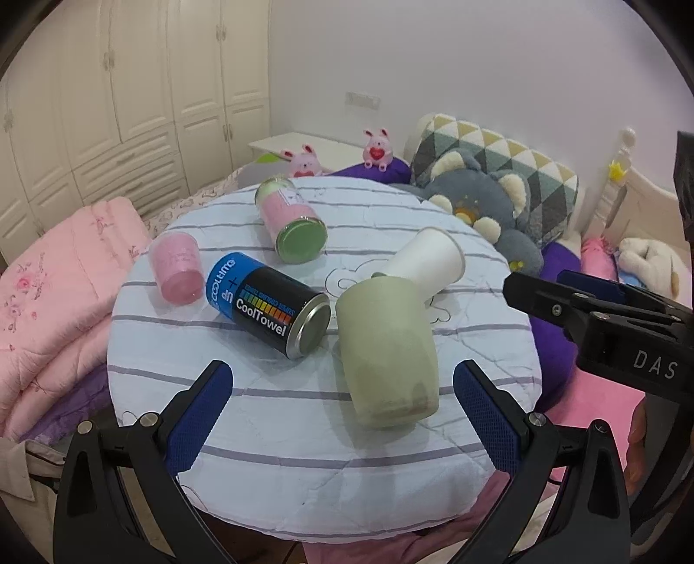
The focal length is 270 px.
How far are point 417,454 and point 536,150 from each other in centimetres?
114.0

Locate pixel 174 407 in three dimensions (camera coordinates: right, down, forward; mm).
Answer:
(-56, 41, 71)

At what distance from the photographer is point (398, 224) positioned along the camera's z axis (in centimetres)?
40.0

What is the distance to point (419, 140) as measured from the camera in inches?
37.56

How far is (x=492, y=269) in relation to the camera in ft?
1.090

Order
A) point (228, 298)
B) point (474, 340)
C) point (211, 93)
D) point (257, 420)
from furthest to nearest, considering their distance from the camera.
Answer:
point (211, 93) → point (474, 340) → point (228, 298) → point (257, 420)

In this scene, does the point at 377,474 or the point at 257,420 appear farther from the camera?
the point at 257,420

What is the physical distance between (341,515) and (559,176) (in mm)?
1100

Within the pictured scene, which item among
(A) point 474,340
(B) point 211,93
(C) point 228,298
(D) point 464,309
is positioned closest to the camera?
(C) point 228,298

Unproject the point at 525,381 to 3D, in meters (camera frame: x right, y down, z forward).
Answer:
(0.191, 0.099, 0.216)

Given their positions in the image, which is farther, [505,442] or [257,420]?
[257,420]

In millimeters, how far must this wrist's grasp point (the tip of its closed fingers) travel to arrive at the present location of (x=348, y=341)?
65

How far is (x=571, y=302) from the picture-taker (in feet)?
0.269

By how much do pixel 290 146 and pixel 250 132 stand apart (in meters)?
0.635

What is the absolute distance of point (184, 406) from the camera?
2.84 inches

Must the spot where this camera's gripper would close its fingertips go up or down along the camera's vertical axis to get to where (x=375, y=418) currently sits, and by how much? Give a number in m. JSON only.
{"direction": "down", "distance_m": 0.052}

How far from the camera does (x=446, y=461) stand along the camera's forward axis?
16.5 cm

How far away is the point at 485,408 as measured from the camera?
0.259 ft

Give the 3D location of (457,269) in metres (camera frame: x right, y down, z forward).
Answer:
(0.124, -0.017, 0.267)

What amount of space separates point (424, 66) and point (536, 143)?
0.614 meters

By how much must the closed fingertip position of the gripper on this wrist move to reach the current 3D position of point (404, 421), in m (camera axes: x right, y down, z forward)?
(0.043, 0.059, 0.032)

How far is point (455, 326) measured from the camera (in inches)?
10.47

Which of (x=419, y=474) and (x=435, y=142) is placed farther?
(x=435, y=142)

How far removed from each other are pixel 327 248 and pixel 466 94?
1084 mm

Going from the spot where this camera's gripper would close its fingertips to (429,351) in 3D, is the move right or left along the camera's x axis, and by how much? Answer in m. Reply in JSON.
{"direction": "right", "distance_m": 0.063}

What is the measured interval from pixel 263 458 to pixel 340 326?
0.123m

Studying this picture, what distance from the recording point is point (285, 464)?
0.544 feet
